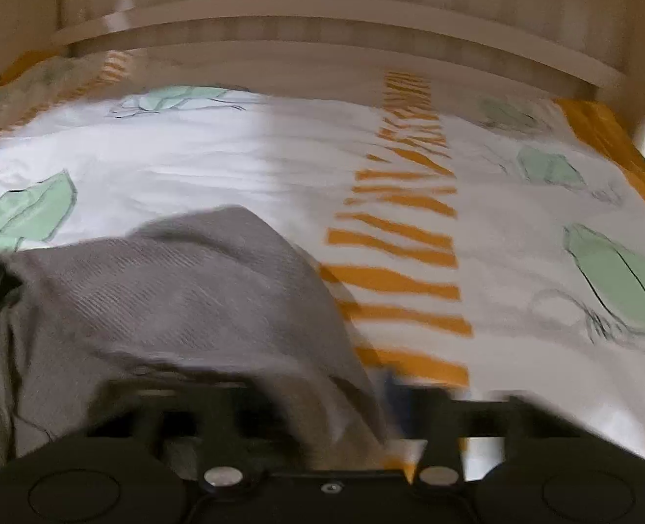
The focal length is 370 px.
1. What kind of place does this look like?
It looks like a bed covered with a printed white sheet, with a pale frame behind it.
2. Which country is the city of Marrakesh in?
Marrakesh is in Morocco.
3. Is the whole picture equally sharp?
No, the dark gripper at the bottom is blurry, while the fabric behind it is clearer.
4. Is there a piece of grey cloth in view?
Yes, there is.
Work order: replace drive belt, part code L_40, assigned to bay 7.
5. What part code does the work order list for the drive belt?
L_40
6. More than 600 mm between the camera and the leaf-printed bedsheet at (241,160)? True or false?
false
